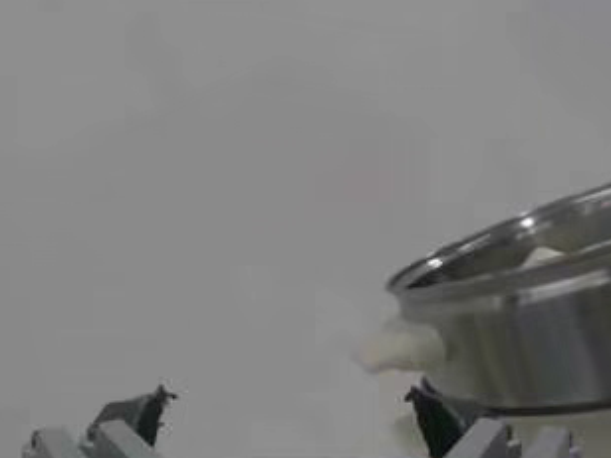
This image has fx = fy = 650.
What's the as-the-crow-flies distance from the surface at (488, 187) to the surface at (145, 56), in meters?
approx. 0.384 meters

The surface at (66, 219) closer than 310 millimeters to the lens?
no

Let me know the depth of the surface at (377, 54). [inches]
approx. 27.2 inches

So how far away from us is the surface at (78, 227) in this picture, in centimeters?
approx. 64.3 centimeters

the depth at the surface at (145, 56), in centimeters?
approx. 65.5 centimeters

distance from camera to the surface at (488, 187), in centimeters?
approx. 71.5 centimeters

